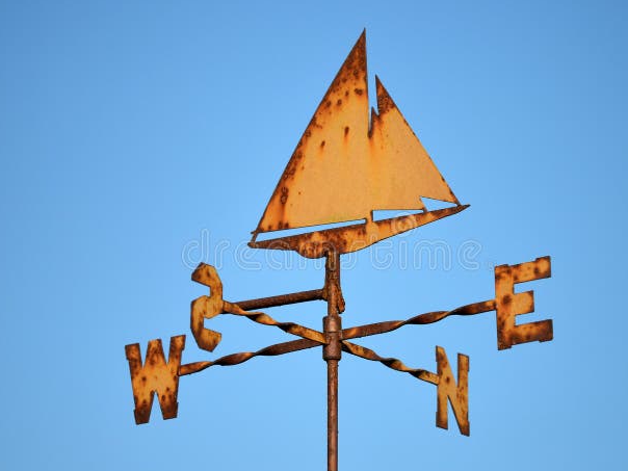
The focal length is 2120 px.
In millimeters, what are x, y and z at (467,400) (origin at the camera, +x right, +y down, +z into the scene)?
(668, 720, 9226)

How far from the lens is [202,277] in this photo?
838 centimetres

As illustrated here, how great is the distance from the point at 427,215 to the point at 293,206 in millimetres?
669

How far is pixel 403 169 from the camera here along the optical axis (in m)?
9.50

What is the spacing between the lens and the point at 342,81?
32.0 feet

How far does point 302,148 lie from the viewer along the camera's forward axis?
9635 mm

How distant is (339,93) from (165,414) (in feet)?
5.65

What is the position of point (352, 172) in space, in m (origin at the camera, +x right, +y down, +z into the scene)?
(0.17, -0.28, 9.48)

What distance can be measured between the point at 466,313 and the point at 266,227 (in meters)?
1.24

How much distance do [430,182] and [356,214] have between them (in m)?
0.43

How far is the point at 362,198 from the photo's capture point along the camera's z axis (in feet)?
30.8

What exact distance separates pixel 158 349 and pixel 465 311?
1.43 meters

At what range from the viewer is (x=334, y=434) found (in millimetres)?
8435

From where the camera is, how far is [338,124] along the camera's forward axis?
31.6 feet

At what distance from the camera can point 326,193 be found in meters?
9.46

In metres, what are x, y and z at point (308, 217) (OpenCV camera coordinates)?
(-0.03, -0.08, 9.46)

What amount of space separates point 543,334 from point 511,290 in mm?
293

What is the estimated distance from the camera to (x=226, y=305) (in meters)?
8.40
